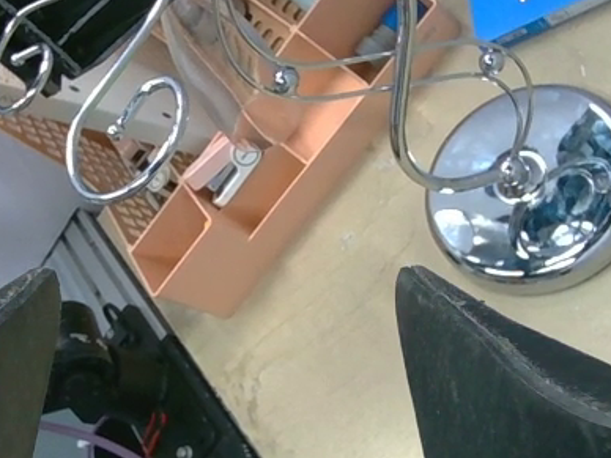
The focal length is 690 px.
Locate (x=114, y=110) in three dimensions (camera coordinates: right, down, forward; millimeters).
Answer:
(-154, -95, 534)

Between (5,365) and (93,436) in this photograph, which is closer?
(5,365)

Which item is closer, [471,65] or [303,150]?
[471,65]

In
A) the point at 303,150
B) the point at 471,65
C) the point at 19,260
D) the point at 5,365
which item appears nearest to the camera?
the point at 5,365

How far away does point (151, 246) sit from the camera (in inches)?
23.71

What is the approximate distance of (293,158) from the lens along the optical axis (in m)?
0.577

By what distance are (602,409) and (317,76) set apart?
0.542m

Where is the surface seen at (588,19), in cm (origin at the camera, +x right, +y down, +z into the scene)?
(19.9, -14.9, 50.1)

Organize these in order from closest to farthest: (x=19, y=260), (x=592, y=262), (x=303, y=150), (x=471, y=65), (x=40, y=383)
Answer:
(x=40, y=383), (x=592, y=262), (x=471, y=65), (x=303, y=150), (x=19, y=260)

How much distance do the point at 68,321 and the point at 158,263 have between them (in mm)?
92

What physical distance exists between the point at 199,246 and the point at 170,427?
18.1cm

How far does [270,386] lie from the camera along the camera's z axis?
0.572 meters

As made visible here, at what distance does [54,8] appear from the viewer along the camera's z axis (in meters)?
0.321

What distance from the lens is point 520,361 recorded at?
0.095 m

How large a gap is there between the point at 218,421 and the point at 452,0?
408mm

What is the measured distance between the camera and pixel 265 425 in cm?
56.2

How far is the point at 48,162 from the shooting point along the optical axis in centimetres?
78.6

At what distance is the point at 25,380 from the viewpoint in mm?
120

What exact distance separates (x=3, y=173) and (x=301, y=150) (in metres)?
0.382

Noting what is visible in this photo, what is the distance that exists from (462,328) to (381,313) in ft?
1.384

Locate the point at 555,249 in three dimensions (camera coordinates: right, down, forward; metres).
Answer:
(0.154, 0.012, 0.445)

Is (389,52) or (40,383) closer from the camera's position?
(40,383)

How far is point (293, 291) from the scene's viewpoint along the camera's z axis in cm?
59.0
